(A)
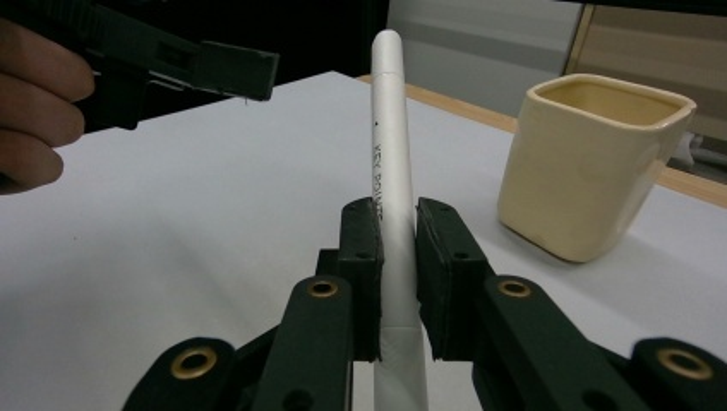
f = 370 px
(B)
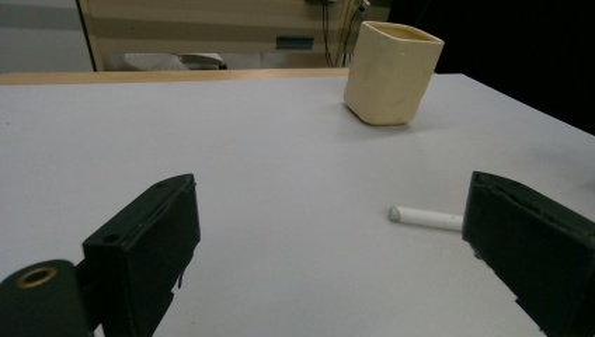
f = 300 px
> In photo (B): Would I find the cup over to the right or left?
right
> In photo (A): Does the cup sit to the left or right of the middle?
right
